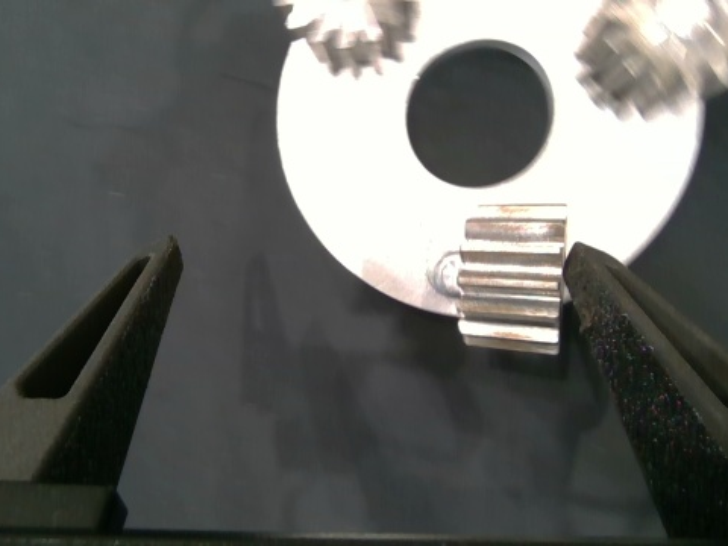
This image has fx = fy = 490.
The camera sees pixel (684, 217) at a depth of 17.2 cm.
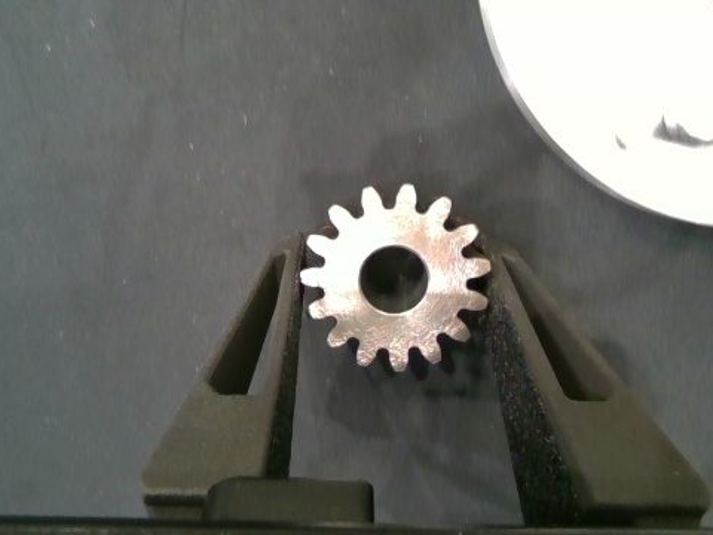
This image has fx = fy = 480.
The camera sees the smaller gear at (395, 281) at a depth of 12.8 cm.
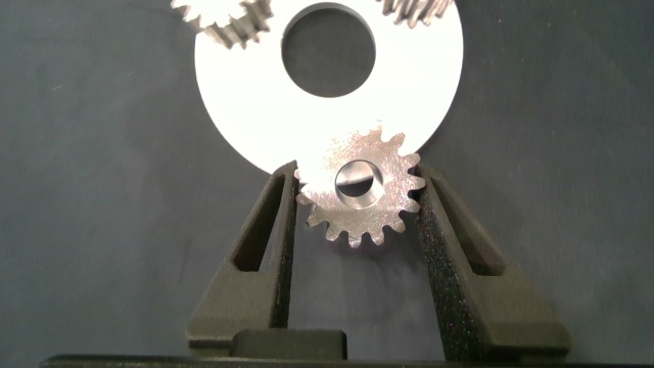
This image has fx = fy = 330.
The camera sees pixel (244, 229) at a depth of 8.7 cm.
